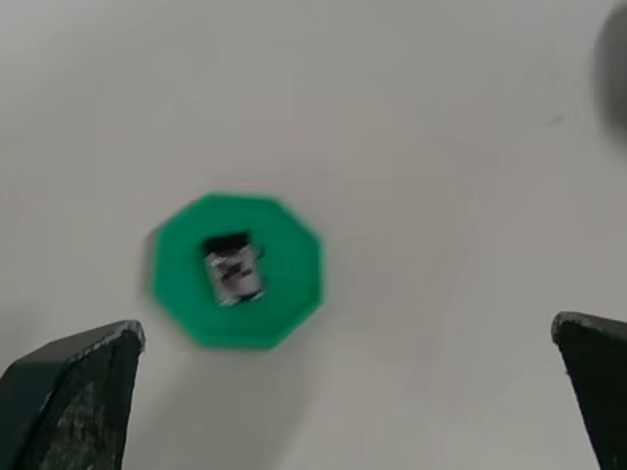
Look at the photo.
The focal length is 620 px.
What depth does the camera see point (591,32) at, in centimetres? It's 24.9 cm away.
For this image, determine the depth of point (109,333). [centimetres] Close to 8.8 cm.
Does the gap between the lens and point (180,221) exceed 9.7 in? No.
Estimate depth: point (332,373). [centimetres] That's 15.1 cm.
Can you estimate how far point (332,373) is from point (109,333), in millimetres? 75 mm or so.
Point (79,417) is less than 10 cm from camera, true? Yes.
